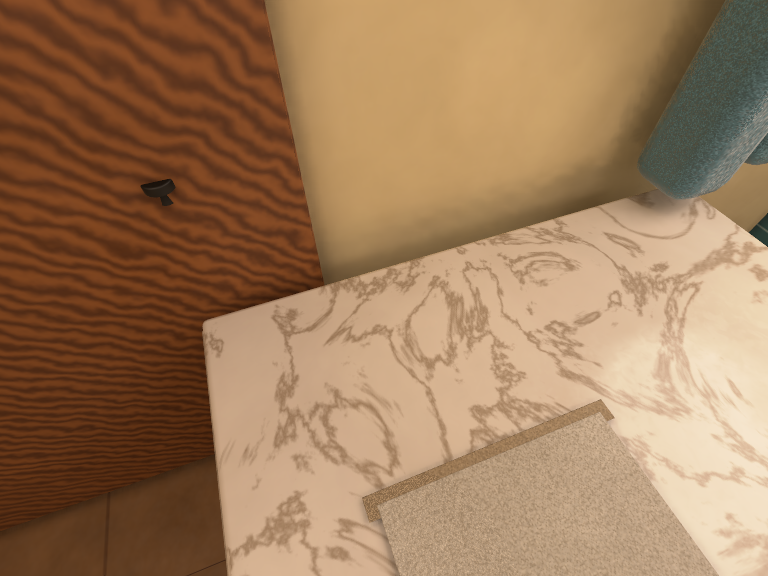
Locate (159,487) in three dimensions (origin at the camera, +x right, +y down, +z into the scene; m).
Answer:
(-0.857, 0.761, 1.520)

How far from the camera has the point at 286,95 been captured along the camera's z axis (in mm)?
729

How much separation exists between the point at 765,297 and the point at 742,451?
41.9cm

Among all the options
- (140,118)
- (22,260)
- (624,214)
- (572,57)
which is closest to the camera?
(140,118)

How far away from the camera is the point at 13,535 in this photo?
4.689 ft

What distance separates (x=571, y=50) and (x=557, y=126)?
0.188m

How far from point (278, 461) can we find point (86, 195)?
0.561 metres

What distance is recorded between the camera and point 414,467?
2.317 ft

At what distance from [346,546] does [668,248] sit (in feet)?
3.348

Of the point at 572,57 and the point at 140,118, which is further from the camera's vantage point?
the point at 572,57

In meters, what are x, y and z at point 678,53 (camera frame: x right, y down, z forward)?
(0.729, -0.581, 0.986)

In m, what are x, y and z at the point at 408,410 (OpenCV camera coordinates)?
(0.047, 0.237, 0.770)

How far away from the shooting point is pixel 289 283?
100.2 centimetres

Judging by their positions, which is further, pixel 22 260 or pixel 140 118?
pixel 22 260

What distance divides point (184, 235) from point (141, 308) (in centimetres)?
23.3

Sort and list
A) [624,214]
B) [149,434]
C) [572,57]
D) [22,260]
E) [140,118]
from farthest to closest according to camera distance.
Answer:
[149,434], [624,214], [572,57], [22,260], [140,118]

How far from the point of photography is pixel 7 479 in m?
1.204

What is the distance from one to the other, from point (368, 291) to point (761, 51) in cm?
91.7

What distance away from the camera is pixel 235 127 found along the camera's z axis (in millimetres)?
670

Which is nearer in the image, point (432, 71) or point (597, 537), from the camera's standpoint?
point (597, 537)

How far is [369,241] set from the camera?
1094 millimetres

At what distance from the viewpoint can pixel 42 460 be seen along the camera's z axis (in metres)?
1.195

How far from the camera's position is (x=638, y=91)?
40.70 inches
